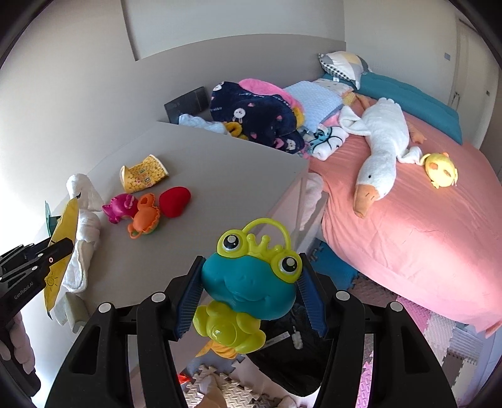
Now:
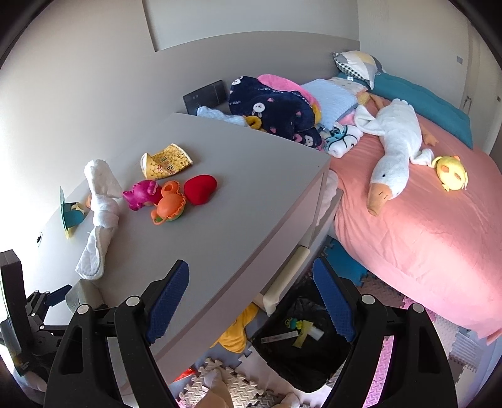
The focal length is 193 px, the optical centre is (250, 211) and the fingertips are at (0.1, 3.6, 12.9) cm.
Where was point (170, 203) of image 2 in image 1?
[145, 217]
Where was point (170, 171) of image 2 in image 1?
[147, 183]
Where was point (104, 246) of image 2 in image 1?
[87, 260]
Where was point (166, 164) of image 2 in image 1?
[144, 176]
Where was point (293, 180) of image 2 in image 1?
[269, 189]
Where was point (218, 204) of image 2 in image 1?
[192, 216]
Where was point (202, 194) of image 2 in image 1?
[176, 207]
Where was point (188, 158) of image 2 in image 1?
[164, 170]
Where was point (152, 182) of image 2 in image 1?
[128, 195]
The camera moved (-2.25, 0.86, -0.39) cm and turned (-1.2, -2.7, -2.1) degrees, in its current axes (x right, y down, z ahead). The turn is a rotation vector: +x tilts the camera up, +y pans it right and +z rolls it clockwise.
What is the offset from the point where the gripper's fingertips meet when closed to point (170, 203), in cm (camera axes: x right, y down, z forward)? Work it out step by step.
Match in image 1: (145, 217)
Lens distortion: too large to triangulate
Estimated depth ≈ 23.2 cm
Right of the camera ≈ -10.3 cm
Down from the camera ≈ -0.9 cm
Offset = (right, down, depth) - fingertips = (-10.3, -0.9, 23.2) - (0.1, 3.6, 12.9) = (-10.4, -4.5, 10.3) cm
Between the fingers? no
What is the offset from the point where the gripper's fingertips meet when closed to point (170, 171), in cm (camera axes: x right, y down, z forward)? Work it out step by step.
Match in image 1: (147, 183)
Lens distortion: too large to triangulate
Estimated depth ≈ 29.9 cm
Right of the camera ≈ -13.5 cm
Down from the camera ≈ -6.7 cm
Offset = (right, down, depth) - fingertips = (-13.5, -6.7, 29.9) - (0.1, 3.6, 12.9) = (-13.6, -10.3, 17.0) cm
Between the fingers? no
